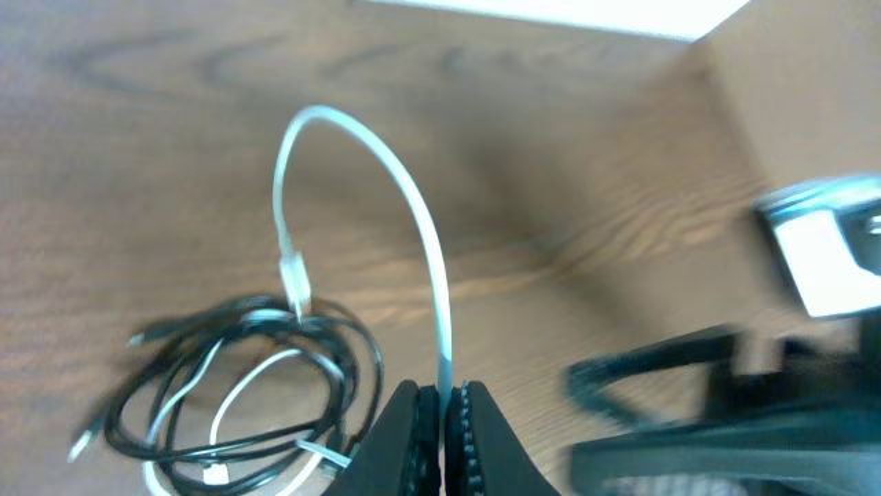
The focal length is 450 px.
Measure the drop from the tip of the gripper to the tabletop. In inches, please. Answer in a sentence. The drop is 10.7 inches.
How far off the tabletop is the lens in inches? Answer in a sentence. It's 14.3 inches up.
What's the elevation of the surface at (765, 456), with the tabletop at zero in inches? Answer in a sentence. Its height is 11.2 inches.
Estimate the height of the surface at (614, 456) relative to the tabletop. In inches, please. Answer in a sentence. It's 9.9 inches up.
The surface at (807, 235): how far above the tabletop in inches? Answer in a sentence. Its height is 11.5 inches.
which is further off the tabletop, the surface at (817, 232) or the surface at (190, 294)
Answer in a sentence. The surface at (817, 232) is higher.
